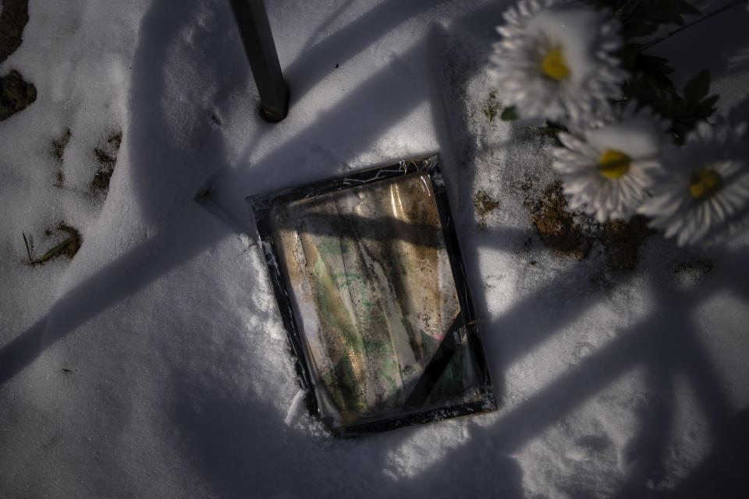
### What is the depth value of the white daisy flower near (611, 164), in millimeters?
344

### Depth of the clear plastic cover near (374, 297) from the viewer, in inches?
18.9

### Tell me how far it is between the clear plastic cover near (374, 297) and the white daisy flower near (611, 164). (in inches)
9.1

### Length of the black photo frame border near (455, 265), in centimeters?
24.3

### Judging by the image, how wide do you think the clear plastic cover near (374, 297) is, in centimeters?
16.2

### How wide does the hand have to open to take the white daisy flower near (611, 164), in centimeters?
8.2

